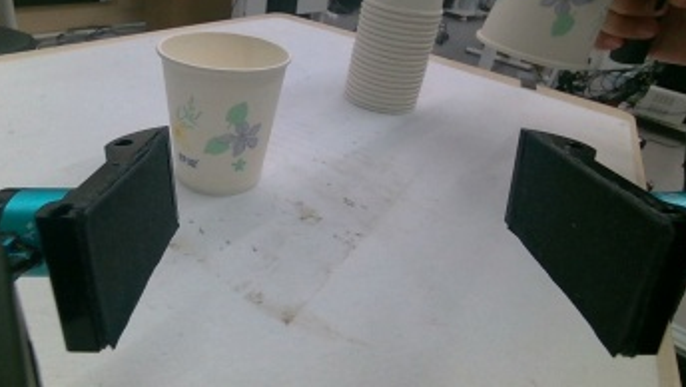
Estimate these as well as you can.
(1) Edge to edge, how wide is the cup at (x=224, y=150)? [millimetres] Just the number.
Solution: 57
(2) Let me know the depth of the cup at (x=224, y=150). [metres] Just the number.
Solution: 0.238
